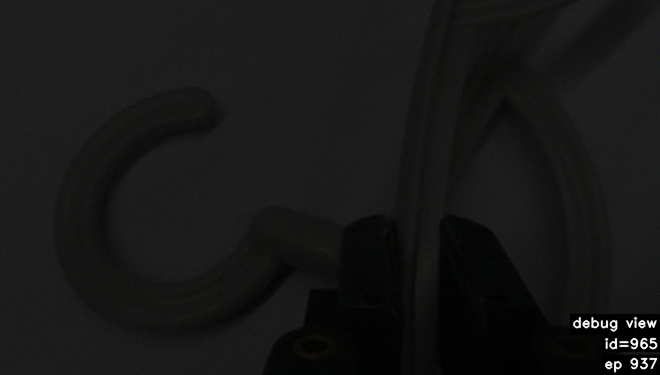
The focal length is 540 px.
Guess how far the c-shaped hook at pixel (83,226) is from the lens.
13.9cm.
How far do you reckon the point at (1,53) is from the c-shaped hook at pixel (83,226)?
6.7cm.
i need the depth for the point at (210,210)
14.1cm.
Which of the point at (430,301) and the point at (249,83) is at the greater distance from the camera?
The point at (249,83).
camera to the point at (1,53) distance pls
16.9cm.
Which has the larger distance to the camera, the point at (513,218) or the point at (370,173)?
The point at (370,173).
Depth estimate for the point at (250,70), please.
15.5cm.
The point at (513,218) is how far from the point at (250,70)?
8.3cm.
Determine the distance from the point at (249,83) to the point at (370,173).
4.4cm.
